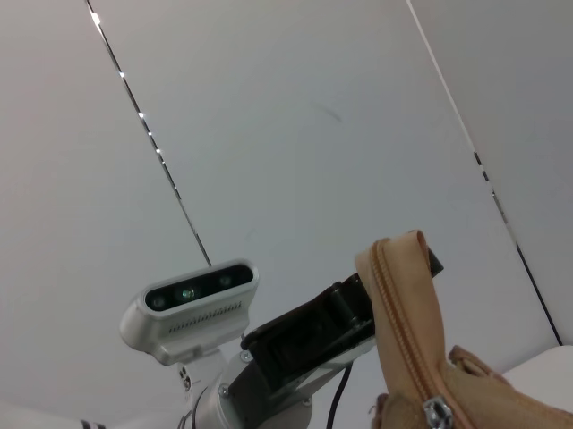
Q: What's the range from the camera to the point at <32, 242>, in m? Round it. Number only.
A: 0.69
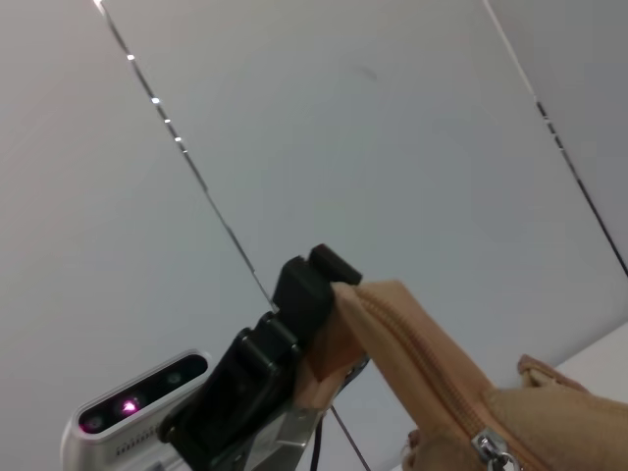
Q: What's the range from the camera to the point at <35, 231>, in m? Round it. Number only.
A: 0.68
